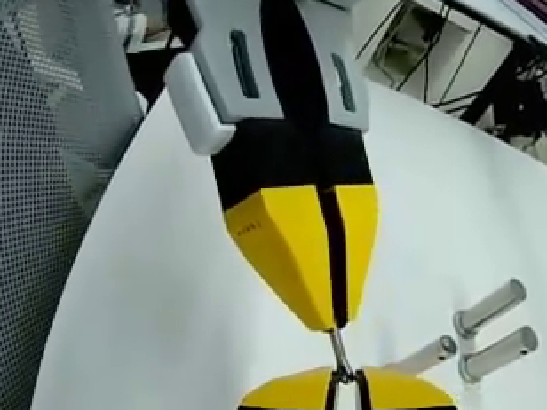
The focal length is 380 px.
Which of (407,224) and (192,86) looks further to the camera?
(407,224)

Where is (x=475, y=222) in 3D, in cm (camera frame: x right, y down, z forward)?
(21.7, 2.0, 36.6)

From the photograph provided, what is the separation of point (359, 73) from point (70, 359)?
208mm

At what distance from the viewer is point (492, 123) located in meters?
2.081

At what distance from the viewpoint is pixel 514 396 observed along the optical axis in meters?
0.236

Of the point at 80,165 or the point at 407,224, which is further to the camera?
the point at 407,224

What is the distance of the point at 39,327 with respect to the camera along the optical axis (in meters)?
0.212

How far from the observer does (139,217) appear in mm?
250

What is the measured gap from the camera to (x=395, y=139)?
414mm

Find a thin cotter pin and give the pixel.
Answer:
(341,361)

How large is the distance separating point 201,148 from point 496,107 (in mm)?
2472

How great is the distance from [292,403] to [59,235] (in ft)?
0.746

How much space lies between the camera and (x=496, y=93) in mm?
672

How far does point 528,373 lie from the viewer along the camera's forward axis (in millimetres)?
254

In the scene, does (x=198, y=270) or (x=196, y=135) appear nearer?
(x=196, y=135)

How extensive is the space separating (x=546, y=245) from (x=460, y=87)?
1.769 meters

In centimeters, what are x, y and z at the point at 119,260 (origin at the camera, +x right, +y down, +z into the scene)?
(-9.9, 3.5, 22.6)

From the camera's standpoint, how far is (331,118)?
0.429ft
